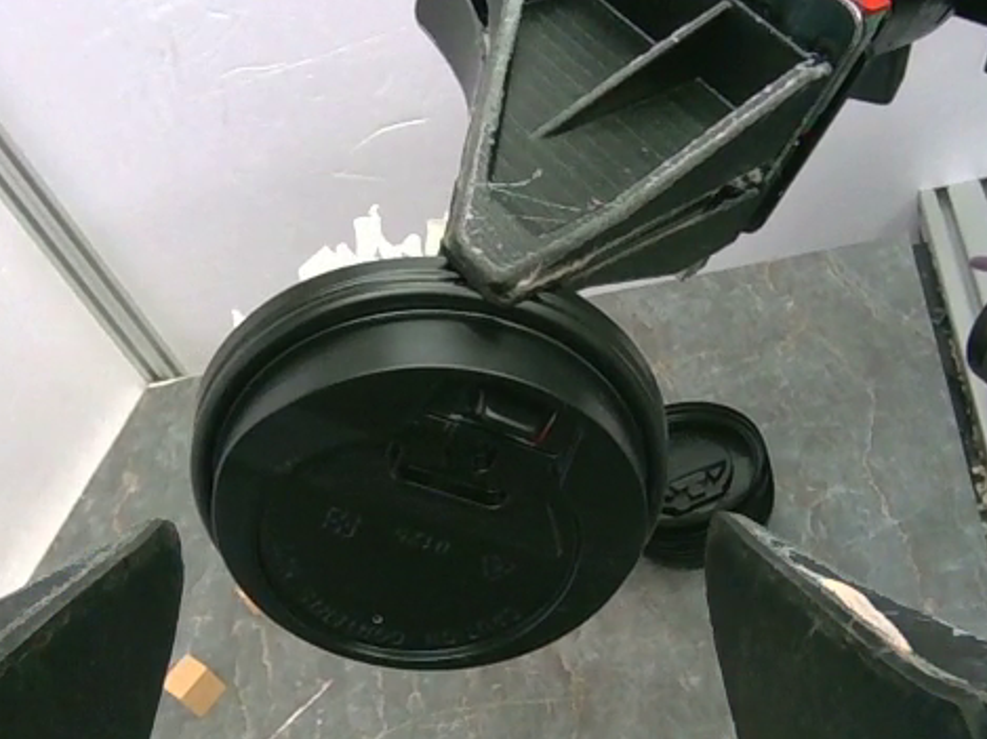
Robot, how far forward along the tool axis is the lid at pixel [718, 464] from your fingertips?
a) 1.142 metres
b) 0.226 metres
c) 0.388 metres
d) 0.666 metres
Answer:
b)
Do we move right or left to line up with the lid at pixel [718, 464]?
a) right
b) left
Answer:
a)
